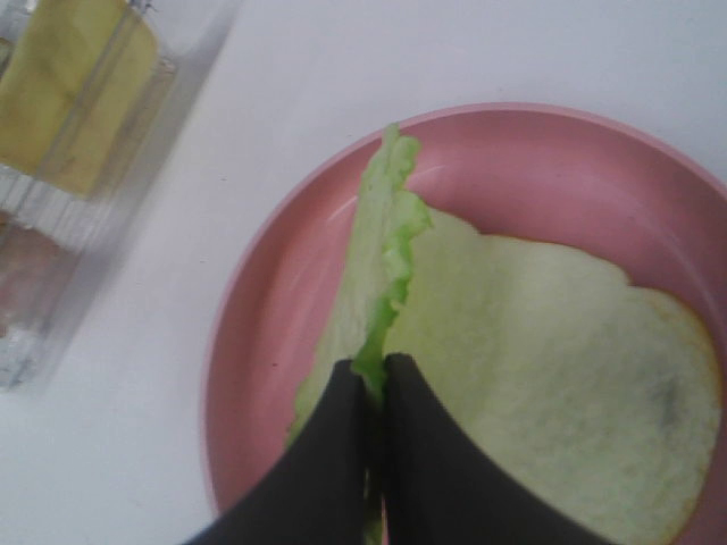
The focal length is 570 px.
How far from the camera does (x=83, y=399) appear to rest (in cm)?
25.0

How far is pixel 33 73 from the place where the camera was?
205 mm

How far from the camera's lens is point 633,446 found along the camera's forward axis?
18.7 cm

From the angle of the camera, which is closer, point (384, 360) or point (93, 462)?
point (384, 360)

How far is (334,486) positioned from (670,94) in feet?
0.753

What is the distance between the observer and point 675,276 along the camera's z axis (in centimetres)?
21.2

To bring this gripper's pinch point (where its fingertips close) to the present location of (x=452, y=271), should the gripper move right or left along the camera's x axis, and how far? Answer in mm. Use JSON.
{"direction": "right", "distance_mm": 32}

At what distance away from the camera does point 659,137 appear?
234 mm

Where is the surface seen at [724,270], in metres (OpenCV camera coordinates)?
(0.128, 0.007, 0.203)

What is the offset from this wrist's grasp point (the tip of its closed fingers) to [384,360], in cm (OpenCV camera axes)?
(0.4, -0.9, -0.4)

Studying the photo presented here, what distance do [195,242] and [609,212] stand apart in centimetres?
17.5

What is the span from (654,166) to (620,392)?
0.269 ft

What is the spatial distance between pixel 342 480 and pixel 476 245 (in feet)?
0.474

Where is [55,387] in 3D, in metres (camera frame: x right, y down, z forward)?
(-0.136, 0.060, 0.254)

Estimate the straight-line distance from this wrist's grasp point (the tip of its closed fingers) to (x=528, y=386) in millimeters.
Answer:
91

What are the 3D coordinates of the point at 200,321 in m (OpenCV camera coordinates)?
(-0.071, 0.030, 0.249)

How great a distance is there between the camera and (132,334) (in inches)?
9.97

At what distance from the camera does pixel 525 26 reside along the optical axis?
25.5 cm

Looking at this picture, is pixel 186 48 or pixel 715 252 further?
pixel 186 48

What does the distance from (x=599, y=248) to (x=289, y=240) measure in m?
0.121

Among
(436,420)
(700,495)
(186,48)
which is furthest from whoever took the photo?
(186,48)

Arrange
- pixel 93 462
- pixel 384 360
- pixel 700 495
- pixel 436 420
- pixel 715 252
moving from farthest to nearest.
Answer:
pixel 93 462 → pixel 715 252 → pixel 700 495 → pixel 384 360 → pixel 436 420

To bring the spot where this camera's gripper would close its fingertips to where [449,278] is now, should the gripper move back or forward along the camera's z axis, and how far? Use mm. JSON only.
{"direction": "forward", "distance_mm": 85}

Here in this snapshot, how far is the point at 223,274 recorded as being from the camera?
252mm

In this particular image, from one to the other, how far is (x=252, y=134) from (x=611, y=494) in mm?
204

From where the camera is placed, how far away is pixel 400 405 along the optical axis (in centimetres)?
9.5

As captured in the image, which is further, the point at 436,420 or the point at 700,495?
the point at 700,495
